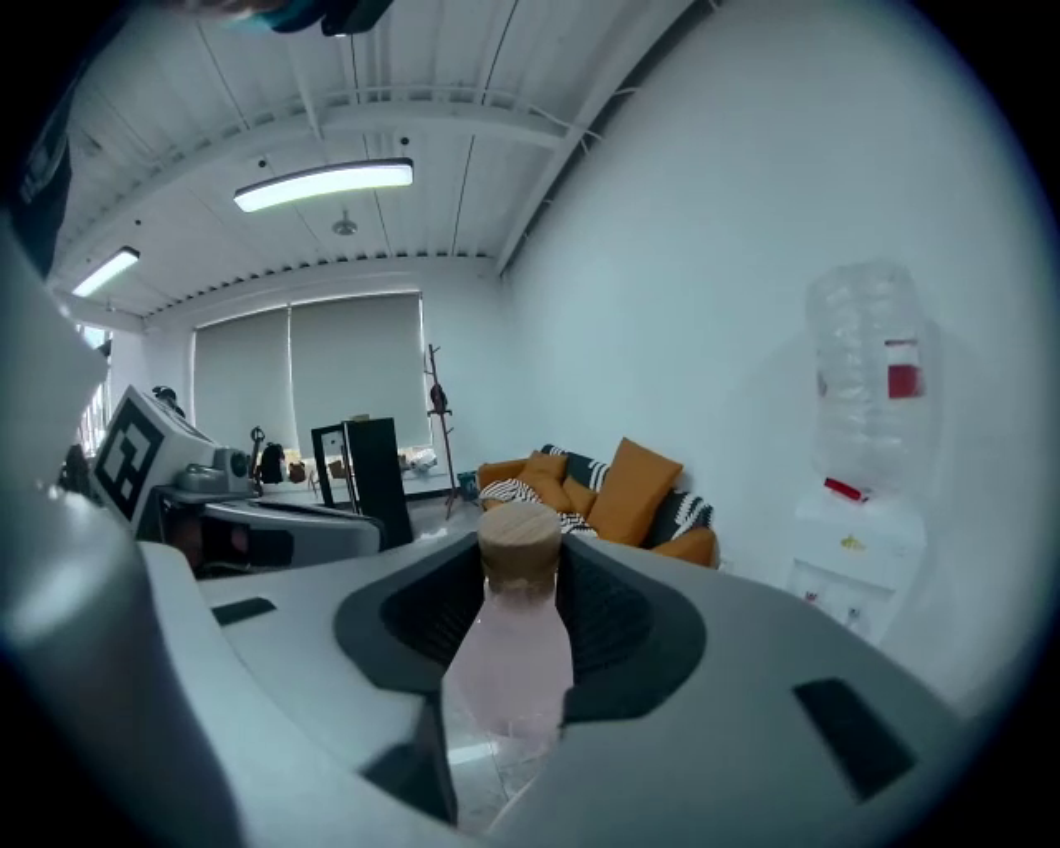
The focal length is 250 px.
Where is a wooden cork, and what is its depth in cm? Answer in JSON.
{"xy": [519, 544], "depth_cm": 6.9}
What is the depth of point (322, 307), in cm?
239.3
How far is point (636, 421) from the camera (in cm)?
122.1
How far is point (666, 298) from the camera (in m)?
0.951
